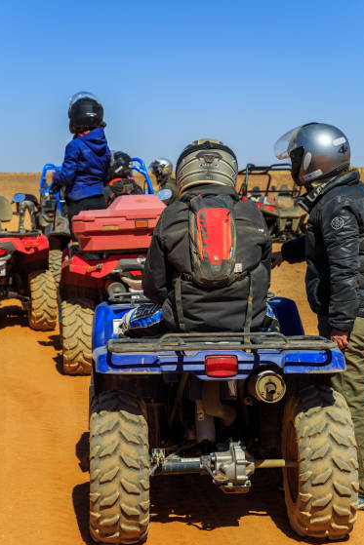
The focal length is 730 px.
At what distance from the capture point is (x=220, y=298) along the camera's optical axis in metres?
3.72

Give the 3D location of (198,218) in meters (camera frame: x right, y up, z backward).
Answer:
(0.08, 0.27, -3.71)

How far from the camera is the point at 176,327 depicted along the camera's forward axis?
378 cm

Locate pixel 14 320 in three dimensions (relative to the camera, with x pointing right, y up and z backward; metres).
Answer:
(-2.50, -0.71, -10.92)

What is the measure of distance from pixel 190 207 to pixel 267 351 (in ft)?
2.80

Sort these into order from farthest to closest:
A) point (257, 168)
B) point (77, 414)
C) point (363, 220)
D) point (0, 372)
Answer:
point (257, 168) > point (0, 372) > point (77, 414) > point (363, 220)

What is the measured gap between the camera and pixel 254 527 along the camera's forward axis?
3992 millimetres

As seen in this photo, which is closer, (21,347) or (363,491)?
(363,491)

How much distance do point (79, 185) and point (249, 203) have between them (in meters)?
4.73

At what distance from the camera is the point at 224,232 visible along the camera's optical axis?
3.70 meters

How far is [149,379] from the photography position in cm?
393

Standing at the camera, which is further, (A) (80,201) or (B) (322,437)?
(A) (80,201)

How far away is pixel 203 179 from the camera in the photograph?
13.2 feet

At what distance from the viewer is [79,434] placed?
18.3 feet

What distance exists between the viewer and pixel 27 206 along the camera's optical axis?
13084 millimetres

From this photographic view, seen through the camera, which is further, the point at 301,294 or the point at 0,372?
the point at 301,294

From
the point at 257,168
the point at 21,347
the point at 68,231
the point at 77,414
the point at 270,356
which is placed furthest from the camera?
the point at 257,168

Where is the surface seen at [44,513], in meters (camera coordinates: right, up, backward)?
(-0.78, -1.36, -4.15)

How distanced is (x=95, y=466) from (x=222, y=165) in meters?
1.74

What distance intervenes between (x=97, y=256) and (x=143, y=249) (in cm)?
49

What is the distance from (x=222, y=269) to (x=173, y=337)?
1.45 ft

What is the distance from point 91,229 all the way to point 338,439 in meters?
3.89

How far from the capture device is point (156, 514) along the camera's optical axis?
4162mm
